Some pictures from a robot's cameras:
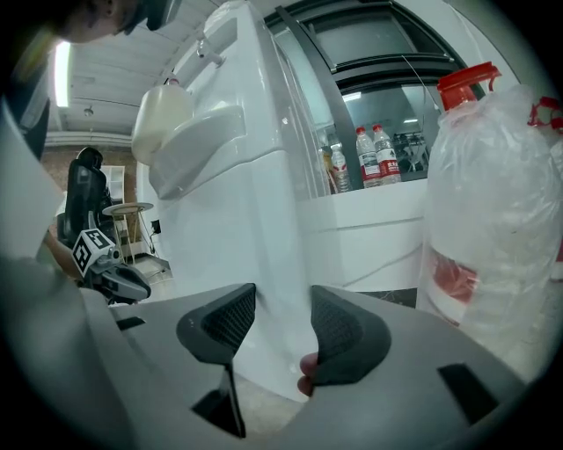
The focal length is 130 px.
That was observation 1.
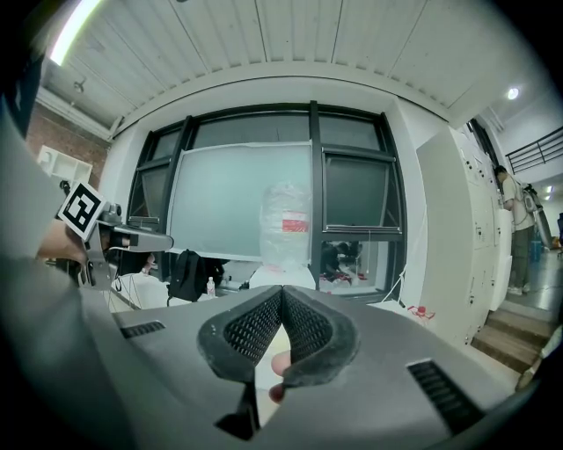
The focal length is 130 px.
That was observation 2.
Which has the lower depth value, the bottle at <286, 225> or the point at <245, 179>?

The bottle at <286, 225> is closer to the camera.

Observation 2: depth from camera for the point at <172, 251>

Approximately 131.7cm.

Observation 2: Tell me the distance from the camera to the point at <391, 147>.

Around 117.0cm.

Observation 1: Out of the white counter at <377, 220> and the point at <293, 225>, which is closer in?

The point at <293, 225> is closest.

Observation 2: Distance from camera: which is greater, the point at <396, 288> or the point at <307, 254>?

The point at <396, 288> is further.

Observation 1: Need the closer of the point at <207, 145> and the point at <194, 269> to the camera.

Closer: the point at <207, 145>

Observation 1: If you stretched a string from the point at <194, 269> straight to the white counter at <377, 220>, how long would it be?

Approximately 39.3cm.

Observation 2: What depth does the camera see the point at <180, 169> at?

143.4cm or so.

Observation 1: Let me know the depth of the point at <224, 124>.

9.7cm, roughly.

